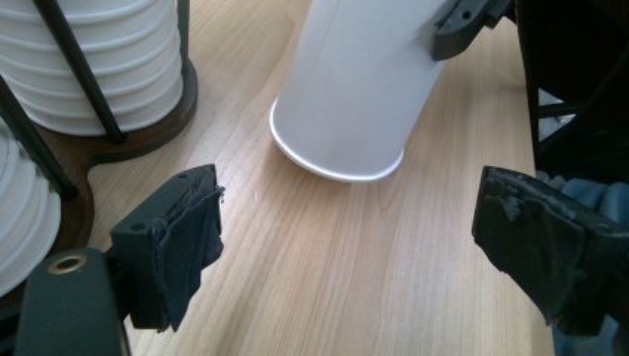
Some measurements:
Judging by depth only, is the cup near (x=356, y=89) nearer to the viewer than pixel (x=309, y=162)?
A) No
B) Yes
=> B
Quick one: depth of pixel (x=270, y=150)?
A) 215 millimetres
B) 429 millimetres
=> A
Depth to pixel (x=370, y=100), please.
A) 72 millimetres
B) 216 millimetres
C) 104 millimetres
D) 150 millimetres
=> D
If you stretched a string from the cup near (x=356, y=89) straight to pixel (x=270, y=150), how long would it be?
A) 86 millimetres
B) 52 millimetres
=> A
please estimate depth for pixel (x=224, y=303)
A) 751 millimetres
B) 348 millimetres
C) 161 millimetres
=> C
Depth comparison between pixel (x=264, y=183) and pixel (x=582, y=258): which is farther?
A) pixel (x=582, y=258)
B) pixel (x=264, y=183)
=> B
